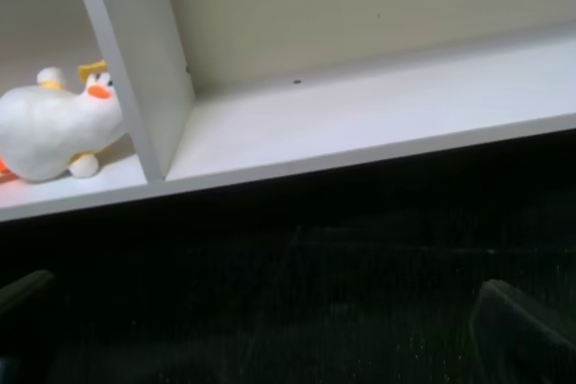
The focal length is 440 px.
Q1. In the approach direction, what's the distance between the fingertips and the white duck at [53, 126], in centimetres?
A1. approximately 21.4cm

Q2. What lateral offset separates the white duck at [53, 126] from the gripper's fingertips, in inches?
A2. left: 6.4in

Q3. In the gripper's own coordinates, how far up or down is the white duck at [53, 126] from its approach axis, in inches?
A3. down: 2.5in

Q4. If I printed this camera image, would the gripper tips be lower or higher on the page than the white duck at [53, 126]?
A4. lower

